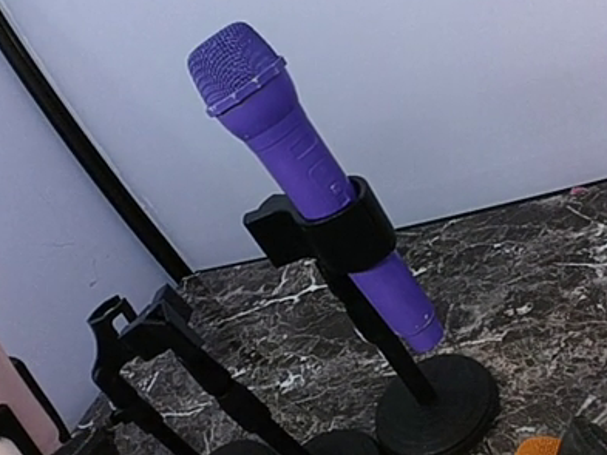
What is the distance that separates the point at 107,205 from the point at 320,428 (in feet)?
2.082

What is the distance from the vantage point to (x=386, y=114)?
626 mm

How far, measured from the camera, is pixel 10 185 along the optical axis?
79.4 cm

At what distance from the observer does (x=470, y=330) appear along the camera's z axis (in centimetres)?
48.0

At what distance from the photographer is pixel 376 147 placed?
662 mm

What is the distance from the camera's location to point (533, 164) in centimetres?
58.2

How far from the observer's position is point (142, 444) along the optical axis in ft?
2.019

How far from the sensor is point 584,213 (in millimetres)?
508

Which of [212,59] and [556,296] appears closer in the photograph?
[212,59]

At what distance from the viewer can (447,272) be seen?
56.7 cm

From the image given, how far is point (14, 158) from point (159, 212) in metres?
0.282

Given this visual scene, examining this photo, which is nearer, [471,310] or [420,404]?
[420,404]

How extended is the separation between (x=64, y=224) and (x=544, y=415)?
31.47 inches

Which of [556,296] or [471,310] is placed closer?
[556,296]

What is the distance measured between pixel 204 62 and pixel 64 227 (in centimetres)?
72.1

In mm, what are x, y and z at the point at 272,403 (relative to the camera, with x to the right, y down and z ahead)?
(-35, 191, 554)

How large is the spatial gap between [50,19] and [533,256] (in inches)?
31.03

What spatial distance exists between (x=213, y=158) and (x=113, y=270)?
1.017ft

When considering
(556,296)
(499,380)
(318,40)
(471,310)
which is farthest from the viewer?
(318,40)

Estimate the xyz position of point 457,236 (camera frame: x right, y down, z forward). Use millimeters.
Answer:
(183, 12, 610)

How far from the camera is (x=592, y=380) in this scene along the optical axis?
0.356m

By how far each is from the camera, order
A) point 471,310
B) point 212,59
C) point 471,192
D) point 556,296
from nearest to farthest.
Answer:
point 212,59
point 556,296
point 471,310
point 471,192

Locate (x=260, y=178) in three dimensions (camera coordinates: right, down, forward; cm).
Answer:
(-6.4, -7.3, 78.2)
